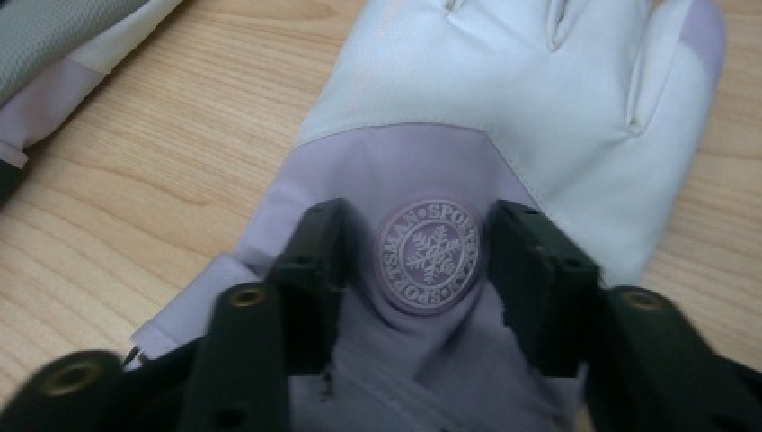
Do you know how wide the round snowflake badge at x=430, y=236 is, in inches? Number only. 1.0
